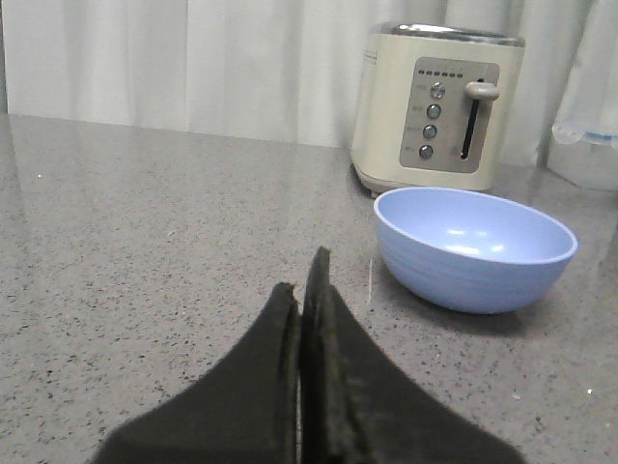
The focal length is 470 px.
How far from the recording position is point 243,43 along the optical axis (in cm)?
71.1

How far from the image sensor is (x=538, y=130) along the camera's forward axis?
739mm

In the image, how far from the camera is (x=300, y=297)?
0.320 m

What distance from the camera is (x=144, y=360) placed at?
24.9 centimetres

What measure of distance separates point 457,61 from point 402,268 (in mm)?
251

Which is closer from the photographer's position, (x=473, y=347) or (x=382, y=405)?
(x=382, y=405)

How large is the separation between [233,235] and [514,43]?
325mm

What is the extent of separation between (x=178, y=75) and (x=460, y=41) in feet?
1.449

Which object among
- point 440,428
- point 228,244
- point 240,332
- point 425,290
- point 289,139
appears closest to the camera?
point 440,428

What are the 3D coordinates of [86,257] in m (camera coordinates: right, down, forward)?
(-0.161, 0.033, 0.347)

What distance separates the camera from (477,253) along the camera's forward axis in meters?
0.377

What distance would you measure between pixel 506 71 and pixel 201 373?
0.398m

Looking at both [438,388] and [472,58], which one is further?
[472,58]

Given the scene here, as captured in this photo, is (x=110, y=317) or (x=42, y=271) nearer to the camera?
(x=110, y=317)

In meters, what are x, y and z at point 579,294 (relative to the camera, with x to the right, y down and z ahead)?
(0.206, 0.062, 0.367)

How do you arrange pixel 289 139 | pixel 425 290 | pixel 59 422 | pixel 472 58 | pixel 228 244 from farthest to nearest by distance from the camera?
pixel 289 139
pixel 472 58
pixel 228 244
pixel 425 290
pixel 59 422

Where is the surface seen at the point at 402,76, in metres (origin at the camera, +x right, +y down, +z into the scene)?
(0.092, -0.134, 0.473)

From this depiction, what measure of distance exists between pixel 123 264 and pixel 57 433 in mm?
153

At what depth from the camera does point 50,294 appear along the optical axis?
0.976ft

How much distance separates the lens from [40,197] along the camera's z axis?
44.7 centimetres

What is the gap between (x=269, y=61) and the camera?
28.37 inches

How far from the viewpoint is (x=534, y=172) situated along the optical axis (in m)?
0.727

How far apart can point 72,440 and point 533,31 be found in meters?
0.716
